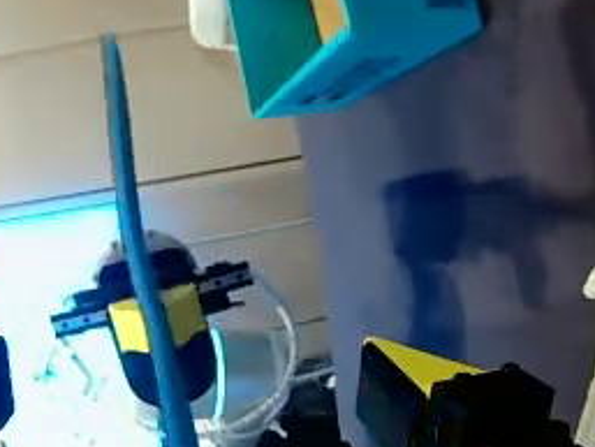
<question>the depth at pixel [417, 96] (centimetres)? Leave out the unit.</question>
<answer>53.1</answer>
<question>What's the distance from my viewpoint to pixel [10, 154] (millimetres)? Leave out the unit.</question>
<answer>1730</answer>
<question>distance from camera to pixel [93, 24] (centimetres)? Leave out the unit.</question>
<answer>178.9</answer>
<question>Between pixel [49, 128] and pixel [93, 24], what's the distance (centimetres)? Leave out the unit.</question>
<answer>48.6</answer>
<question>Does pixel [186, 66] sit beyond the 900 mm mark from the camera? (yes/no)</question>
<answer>yes</answer>
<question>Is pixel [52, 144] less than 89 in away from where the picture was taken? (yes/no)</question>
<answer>yes</answer>
